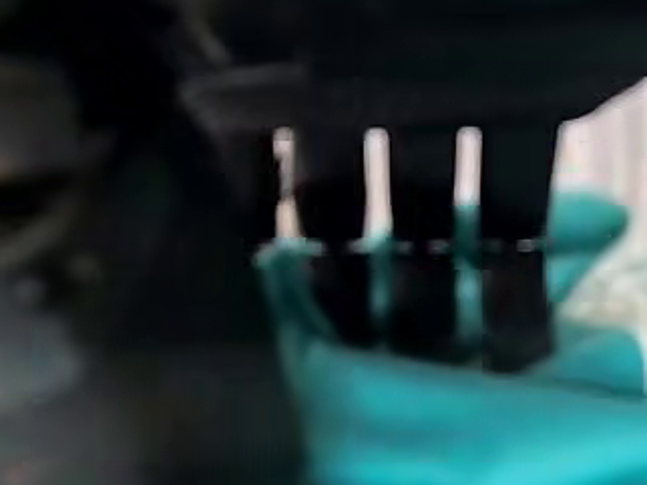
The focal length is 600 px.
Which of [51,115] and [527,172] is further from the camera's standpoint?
[527,172]

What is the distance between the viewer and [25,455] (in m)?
0.078

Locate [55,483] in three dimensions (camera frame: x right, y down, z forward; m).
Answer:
(-0.032, 0.030, 0.080)

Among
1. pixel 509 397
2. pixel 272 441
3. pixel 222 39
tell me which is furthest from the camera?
pixel 509 397

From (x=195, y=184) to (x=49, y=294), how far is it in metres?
0.021

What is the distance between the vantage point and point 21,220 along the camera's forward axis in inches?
2.84

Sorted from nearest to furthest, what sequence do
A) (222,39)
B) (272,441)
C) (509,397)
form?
(222,39), (272,441), (509,397)

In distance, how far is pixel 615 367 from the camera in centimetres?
11.8

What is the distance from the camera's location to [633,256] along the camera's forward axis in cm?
12.8

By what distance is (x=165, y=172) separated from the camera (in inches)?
3.01

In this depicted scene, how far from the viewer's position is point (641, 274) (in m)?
0.126

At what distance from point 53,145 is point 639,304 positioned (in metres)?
0.111

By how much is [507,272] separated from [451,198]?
0.023m

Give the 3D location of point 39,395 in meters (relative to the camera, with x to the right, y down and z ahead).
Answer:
(-0.032, 0.018, 0.076)

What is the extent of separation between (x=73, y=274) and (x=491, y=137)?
65 mm

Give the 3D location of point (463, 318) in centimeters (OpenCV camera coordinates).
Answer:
(3.0, 1.6, 12.6)

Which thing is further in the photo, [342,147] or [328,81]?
[342,147]

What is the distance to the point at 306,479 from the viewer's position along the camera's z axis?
10.7cm

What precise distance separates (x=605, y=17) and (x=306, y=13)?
3.1 cm

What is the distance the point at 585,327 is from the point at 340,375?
0.052 meters

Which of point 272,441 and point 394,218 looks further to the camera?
point 394,218

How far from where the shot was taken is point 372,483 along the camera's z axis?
0.118 metres

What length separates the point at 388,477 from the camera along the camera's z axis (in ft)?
0.388
